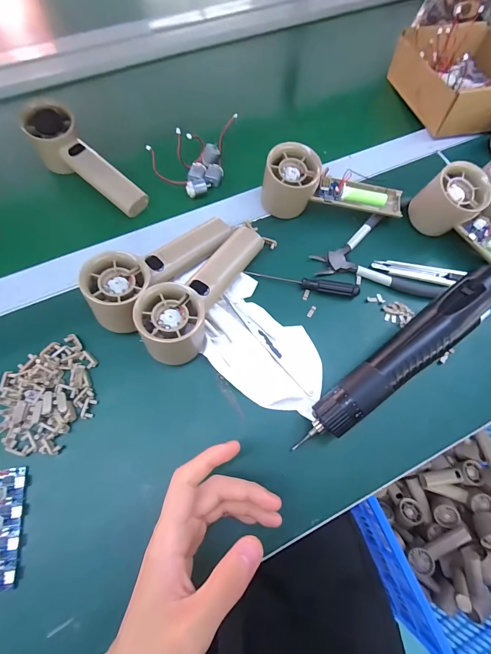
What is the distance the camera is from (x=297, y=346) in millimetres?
307

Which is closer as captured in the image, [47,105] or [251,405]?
[251,405]

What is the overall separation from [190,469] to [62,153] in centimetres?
36.8

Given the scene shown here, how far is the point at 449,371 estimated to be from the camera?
306mm

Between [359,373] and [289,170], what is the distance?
22.2 centimetres

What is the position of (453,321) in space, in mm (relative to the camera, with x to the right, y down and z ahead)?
(176, -5, 263)

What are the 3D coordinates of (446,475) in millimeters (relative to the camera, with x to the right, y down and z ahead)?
(493, 363, 764)

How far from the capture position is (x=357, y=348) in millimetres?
319

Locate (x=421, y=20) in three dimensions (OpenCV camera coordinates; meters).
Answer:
(0.280, -0.489, 0.496)

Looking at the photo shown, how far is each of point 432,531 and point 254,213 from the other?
85.6 cm

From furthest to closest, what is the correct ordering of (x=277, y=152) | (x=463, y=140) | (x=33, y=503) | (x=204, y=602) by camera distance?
1. (x=463, y=140)
2. (x=277, y=152)
3. (x=33, y=503)
4. (x=204, y=602)

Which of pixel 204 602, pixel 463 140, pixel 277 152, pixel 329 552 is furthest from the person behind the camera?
pixel 463 140

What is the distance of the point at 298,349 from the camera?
307 millimetres

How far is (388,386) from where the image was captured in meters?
0.260

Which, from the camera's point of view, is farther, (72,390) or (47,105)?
(47,105)

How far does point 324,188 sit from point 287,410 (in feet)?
0.785

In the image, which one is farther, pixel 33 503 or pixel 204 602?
pixel 33 503

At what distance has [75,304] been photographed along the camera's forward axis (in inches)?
12.56

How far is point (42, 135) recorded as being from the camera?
35.0 cm

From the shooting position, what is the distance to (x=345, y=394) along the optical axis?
10.37 inches

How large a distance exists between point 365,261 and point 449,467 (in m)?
0.704

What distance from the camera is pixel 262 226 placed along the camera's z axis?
0.363 metres

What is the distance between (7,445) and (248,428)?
0.207 meters
